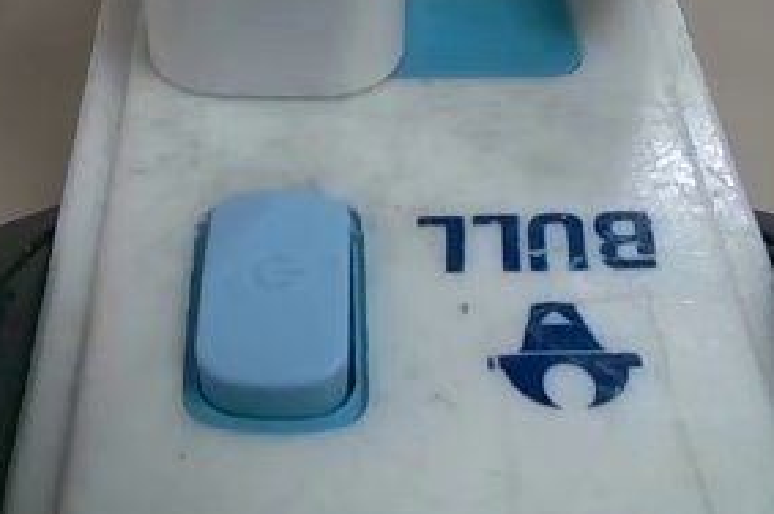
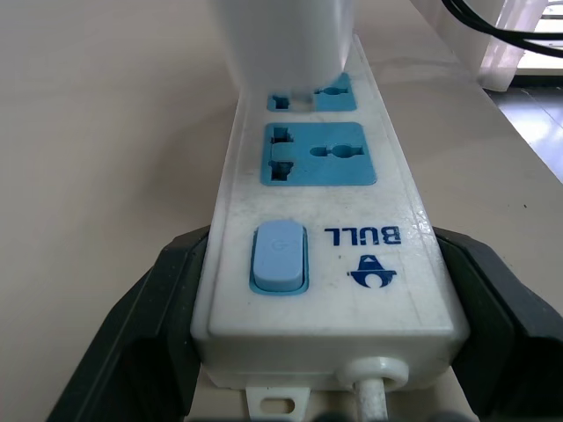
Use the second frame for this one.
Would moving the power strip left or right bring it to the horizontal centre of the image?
Left
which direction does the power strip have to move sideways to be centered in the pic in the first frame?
Left
